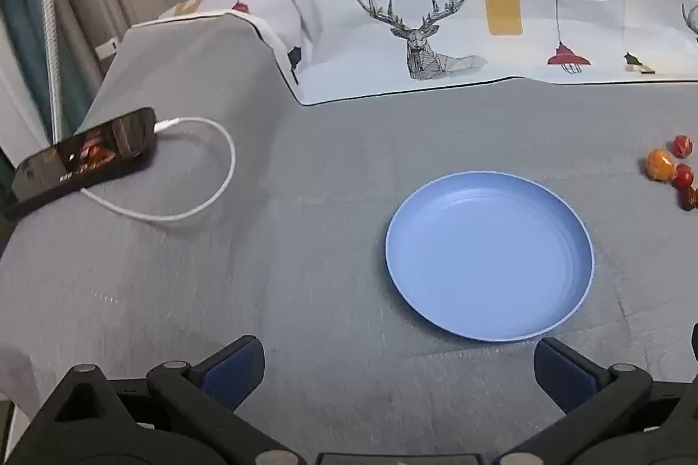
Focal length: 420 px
camera range to the phone at [86, 156]: 10.7 inches
camera range to the empty blue plate at [489, 281]: 15.1 inches
the empty blue plate at [489, 281] - width: 7.9 inches
